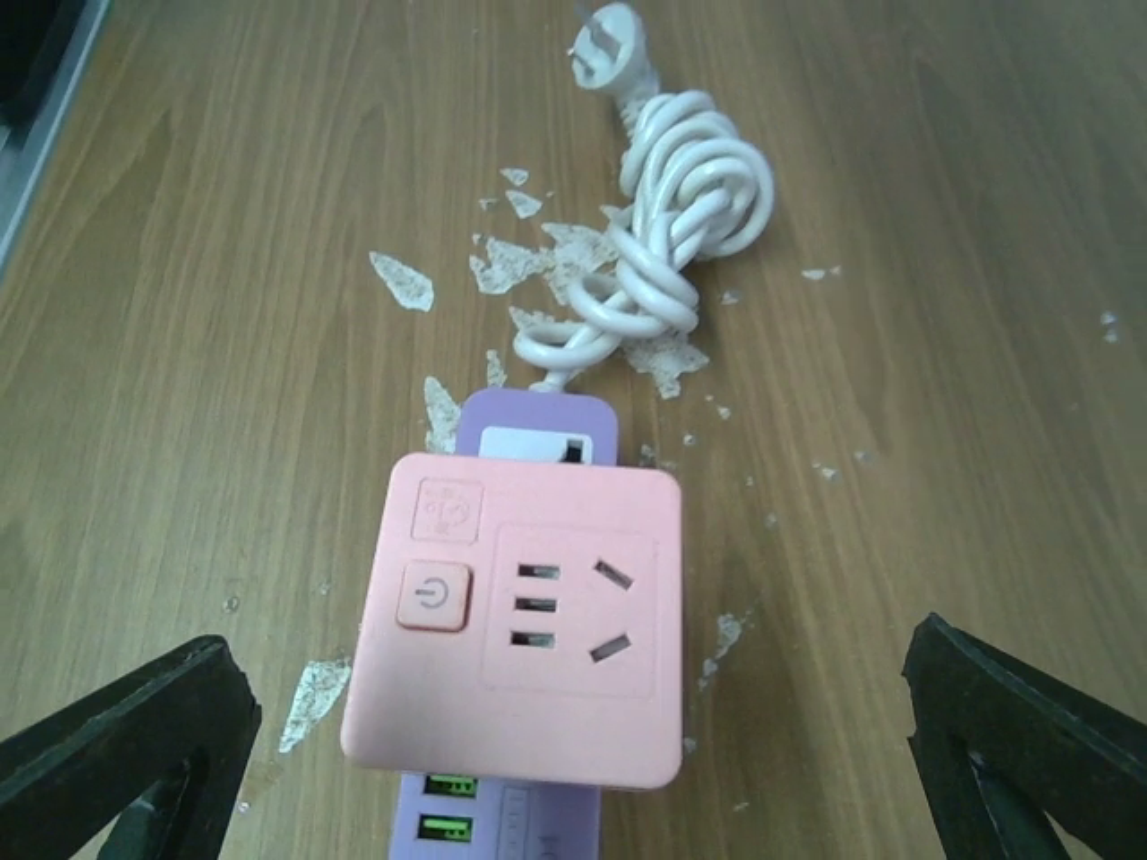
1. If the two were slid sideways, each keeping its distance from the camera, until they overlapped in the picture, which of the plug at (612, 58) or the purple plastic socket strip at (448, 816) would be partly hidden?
the plug
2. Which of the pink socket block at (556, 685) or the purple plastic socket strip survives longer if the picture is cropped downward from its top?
the purple plastic socket strip
